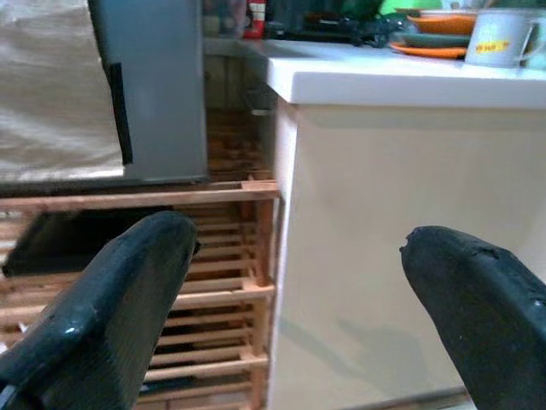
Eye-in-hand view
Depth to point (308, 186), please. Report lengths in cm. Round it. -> Somewhere near 49 centimetres.
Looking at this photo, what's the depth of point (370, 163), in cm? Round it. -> The depth is 48 centimetres.
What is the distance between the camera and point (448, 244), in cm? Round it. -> Looks like 8 centimetres.
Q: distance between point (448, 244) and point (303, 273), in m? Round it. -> 0.51 metres or so.
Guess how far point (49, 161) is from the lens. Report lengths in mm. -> About 426 millimetres.
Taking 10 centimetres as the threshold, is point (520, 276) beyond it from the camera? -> no
